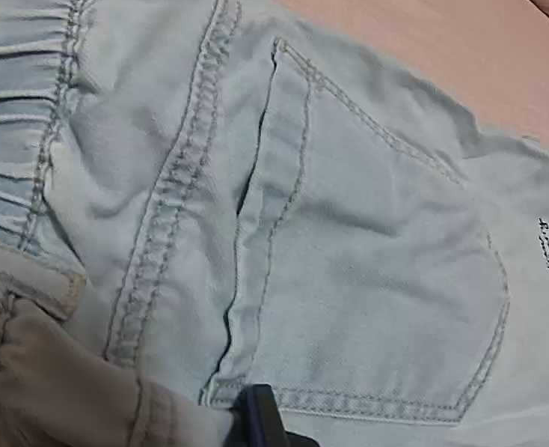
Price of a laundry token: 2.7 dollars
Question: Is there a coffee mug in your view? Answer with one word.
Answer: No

Question: How much depth separates point (12,71) from point (316,284) (cm)? Return JSON.
Answer: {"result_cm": 4.3}

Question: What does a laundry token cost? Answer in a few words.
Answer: 2.7 dollars

Question: Does point (135,234) appear closer to the camera than the light blue denim pants at pixel (280,243) in this picture? Return JSON.
Answer: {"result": true}

Question: What distance separates point (84,234) from the camera (cm)? Return JSON.
Answer: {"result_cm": 9.0}

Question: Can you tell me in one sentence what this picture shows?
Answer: It is a close-up of a light blue denim garment with a stitched pocket, lying on a pinkish surface.

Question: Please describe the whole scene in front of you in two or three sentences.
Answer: A pale blue denim garment fills most of the view, with a large stitched pocket and a gathered section at the left. A pinkish surface shows along the top right. A dark gripper tip pokes in from the bottom edge, near a corner of the pocket.

